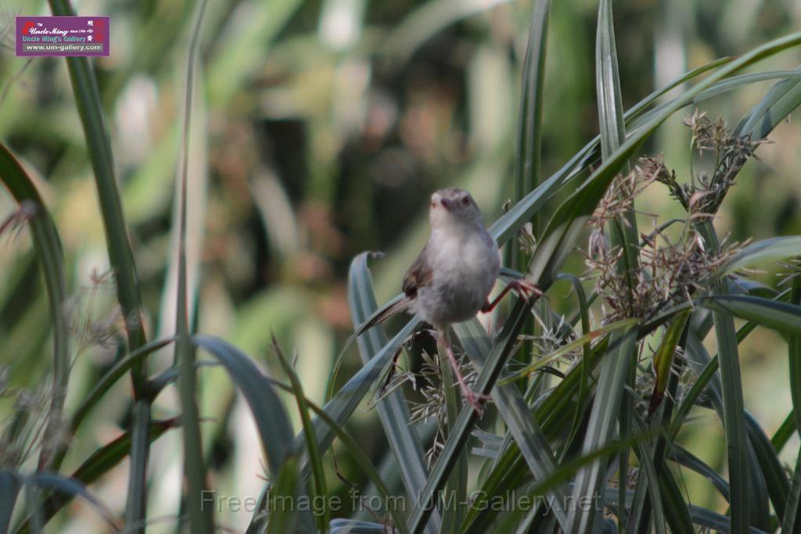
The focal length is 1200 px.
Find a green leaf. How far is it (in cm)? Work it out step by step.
Pixel: (514, 413)
Edge pixels: (465, 322), (565, 524)
Size in the image = √((565 − 465)² + (524 − 322)²) = 225 px
Physical size ≈ 8.4 cm
Distance = focal length × physical size ÷ size in the image = 1200 × 8.4 ÷ 225 = 44.8 cm
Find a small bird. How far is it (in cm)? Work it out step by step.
Pixel: (453, 274)
Edge pixels: (462, 190), (465, 399)
Size in the image = √((465 − 462)² + (399 − 190)²) = 209 px
Physical size ≈ 9.1 cm
Distance = focal length × physical size ÷ size in the image = 1200 × 9.1 ÷ 209 = 52.2 cm
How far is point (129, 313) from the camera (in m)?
0.464
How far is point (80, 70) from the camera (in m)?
0.479
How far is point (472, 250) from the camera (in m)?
0.510
